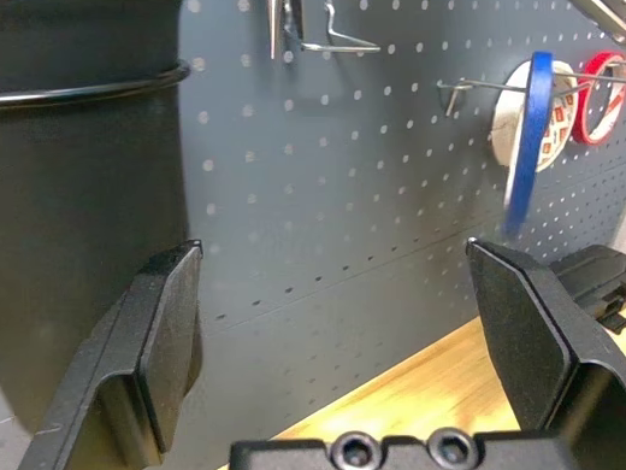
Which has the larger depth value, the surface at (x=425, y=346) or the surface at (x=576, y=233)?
the surface at (x=576, y=233)

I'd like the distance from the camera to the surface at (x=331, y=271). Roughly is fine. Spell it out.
thirty-three centimetres

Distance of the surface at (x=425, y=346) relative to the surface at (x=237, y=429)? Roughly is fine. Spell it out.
twenty-one centimetres

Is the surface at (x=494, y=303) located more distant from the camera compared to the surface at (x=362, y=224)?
no

